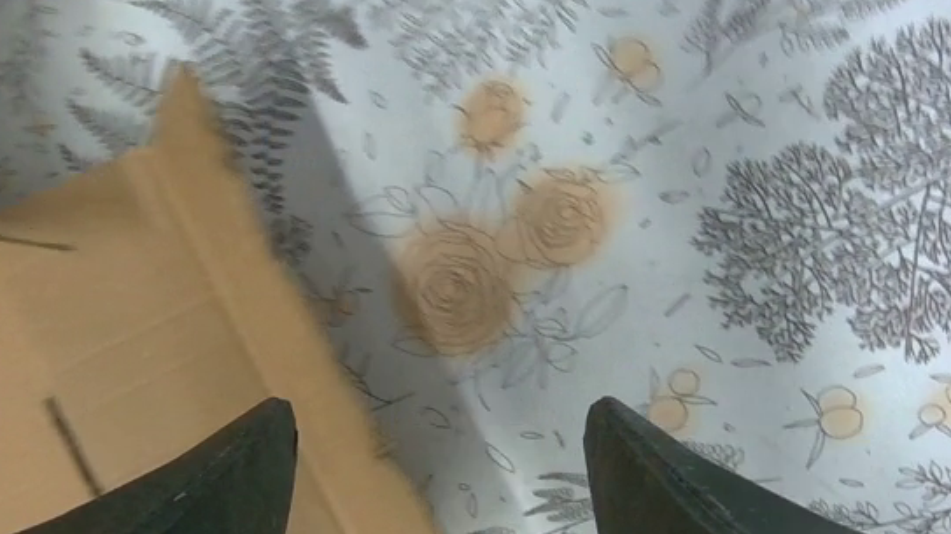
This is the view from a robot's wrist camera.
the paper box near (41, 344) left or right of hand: Left
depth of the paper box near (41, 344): 24.6 cm
